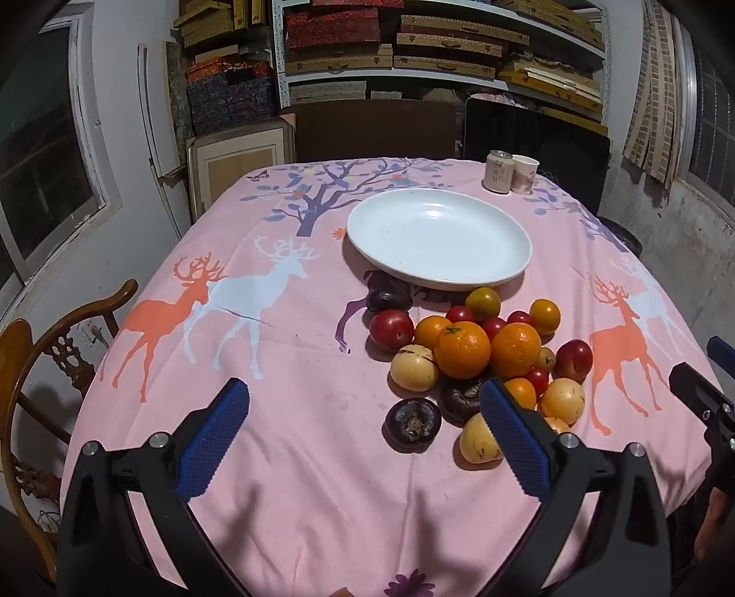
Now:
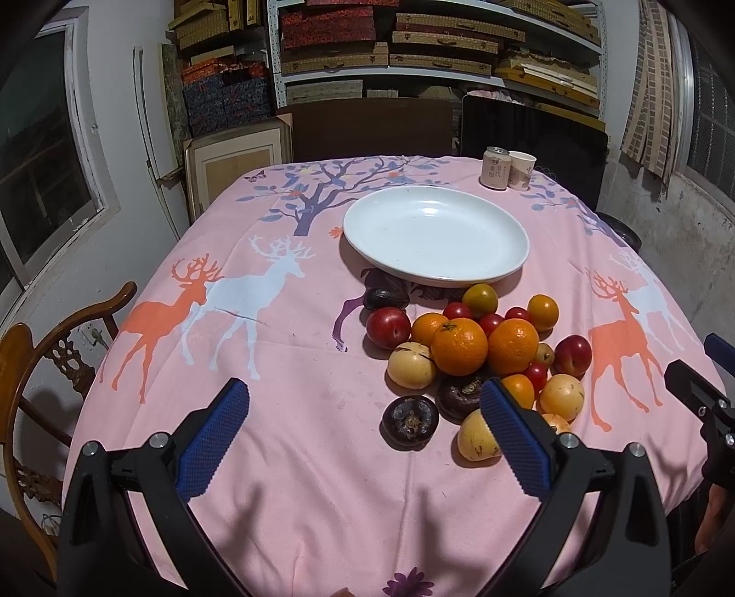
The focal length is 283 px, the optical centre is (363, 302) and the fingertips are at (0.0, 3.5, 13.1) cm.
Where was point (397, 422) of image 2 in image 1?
[400, 424]
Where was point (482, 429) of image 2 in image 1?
[484, 432]
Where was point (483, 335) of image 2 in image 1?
[486, 338]
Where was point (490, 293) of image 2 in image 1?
[493, 296]
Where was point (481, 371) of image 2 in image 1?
[483, 374]
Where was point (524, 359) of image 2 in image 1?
[526, 363]
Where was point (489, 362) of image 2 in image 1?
[492, 365]
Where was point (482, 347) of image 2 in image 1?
[485, 351]
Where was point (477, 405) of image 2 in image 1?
[479, 408]
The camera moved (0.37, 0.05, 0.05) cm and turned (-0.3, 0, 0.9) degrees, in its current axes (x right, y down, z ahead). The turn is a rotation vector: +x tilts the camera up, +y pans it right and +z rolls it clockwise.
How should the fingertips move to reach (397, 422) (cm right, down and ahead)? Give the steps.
Match in image 1: (400, 424)
Lens distortion: small
With the camera's turn undone = (400, 424) rotated by (0.3, 0, -0.9) degrees = (402, 422)
Disparity in x = 402 - 397 = 5 px, too small to triangulate
Estimated depth ≈ 18.9 cm
Right of the camera ≈ 2.5 cm
Down from the camera ≈ 8.6 cm
Offset = (right, down, depth) - fingertips = (2.5, 8.6, 18.9) - (0.0, 3.5, 13.1) = (2.5, 5.1, 5.8) cm
Between the fingers? no
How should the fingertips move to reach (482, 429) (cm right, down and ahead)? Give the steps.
Match in image 1: (484, 432)
Lens distortion: too large to triangulate
Estimated depth ≈ 16.4 cm
Right of the camera ≈ 8.0 cm
Down from the camera ≈ 8.5 cm
Offset = (right, down, depth) - fingertips = (8.0, 8.5, 16.4) - (0.0, 3.5, 13.1) = (8.0, 5.0, 3.3) cm
Between the fingers? no
